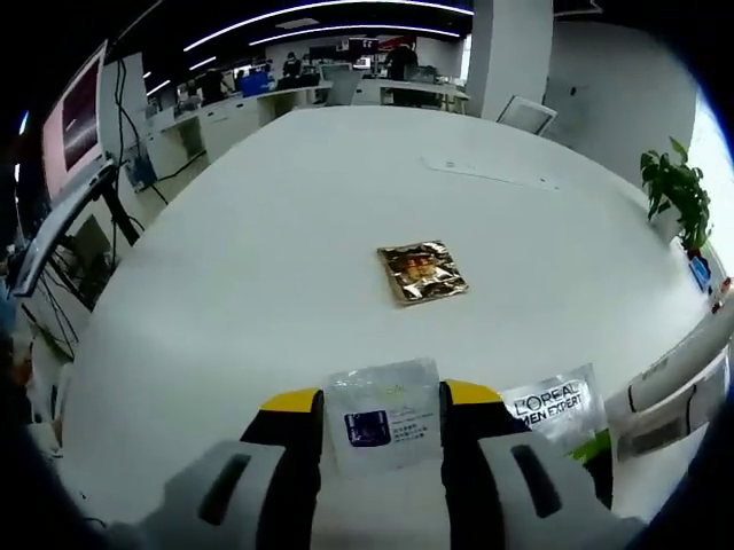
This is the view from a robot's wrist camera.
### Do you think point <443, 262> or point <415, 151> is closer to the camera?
Point <443, 262>.

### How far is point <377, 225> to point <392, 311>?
About 10.3 cm.

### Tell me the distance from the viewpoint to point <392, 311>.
About 17.7 cm.

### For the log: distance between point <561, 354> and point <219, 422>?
About 26.0 cm.

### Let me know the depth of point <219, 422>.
About 11.5 cm.

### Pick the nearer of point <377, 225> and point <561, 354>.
Point <561, 354>.

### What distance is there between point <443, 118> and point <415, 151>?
About 40.8 cm.

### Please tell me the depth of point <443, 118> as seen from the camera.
About 64.2 cm.

